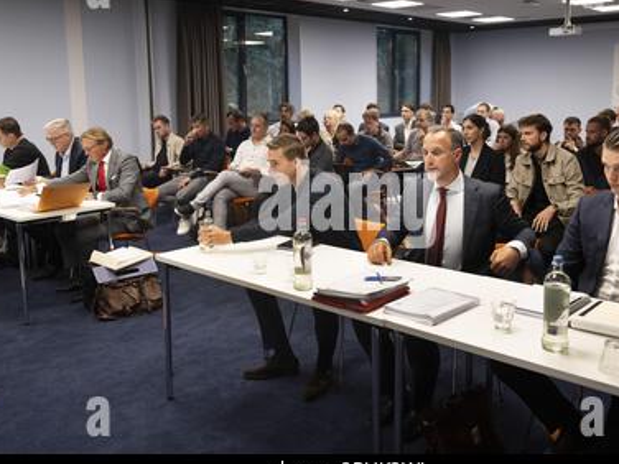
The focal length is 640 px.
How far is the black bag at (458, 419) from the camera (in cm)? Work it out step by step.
Edges: (424, 433), (497, 433)
Actual size ≈ 27.1 cm
Size in pixels = 497 - 424 = 73 px
Depth = focal length · actual size / size in pixels = 640 · 27.1 / 73 = 237.6 cm
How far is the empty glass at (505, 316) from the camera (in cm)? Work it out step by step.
Edges: (504, 299), (504, 333)
Actual size ≈ 11.1 cm
Size in pixels = 333 - 299 = 34 px
Depth = focal length · actual size / size in pixels = 640 · 11.1 / 34 = 208.9 cm
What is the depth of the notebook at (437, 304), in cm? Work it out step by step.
Edges: (384, 309), (479, 300)
Actual size ≈ 33.7 cm
Size in pixels = √((479 - 384)² + (309 - 300)²) = 95 px
Depth = focal length · actual size / size in pixels = 640 · 33.7 / 95 = 227.0 cm
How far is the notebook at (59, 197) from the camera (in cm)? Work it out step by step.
Edges: (38, 200), (88, 193)
Actual size ≈ 34.4 cm
Size in pixels = √((88 - 38)² + (200 - 193)²) = 50 px
Depth = focal length · actual size / size in pixels = 640 · 34.4 / 50 = 440.3 cm
